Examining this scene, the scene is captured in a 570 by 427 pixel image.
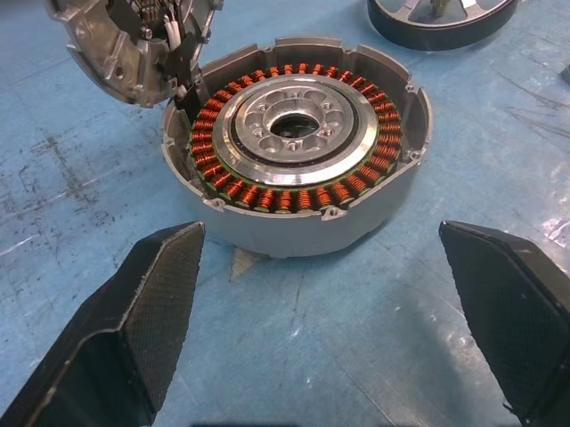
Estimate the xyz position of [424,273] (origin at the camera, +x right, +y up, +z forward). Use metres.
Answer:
(0.049, -0.021, 0.123)

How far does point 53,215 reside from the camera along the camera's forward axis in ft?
0.487

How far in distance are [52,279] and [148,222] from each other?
4.0 cm

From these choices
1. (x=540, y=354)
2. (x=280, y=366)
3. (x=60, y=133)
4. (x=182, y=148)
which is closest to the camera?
(x=540, y=354)

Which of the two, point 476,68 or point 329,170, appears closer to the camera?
point 329,170

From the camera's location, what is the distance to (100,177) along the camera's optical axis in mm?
158

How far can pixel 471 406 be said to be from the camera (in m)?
0.099

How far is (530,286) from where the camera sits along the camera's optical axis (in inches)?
2.55

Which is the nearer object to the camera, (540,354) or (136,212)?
(540,354)

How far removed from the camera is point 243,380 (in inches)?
4.24

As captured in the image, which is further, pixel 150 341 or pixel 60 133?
pixel 60 133

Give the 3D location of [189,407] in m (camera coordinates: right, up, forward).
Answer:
(-0.028, -0.057, 0.104)

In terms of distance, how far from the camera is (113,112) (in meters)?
0.183

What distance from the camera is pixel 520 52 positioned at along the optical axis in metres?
0.192

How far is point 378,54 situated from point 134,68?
0.095m

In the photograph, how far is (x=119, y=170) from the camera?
16.0cm

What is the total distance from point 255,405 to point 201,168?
7.9 centimetres

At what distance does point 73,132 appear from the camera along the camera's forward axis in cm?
17.7

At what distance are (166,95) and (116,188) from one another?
4.9cm

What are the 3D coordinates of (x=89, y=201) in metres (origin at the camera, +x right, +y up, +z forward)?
(-0.084, 0.006, 0.151)

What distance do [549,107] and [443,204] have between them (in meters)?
0.083

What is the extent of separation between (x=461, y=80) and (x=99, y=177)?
0.184 meters

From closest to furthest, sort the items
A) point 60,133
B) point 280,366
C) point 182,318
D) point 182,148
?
point 182,318
point 280,366
point 182,148
point 60,133
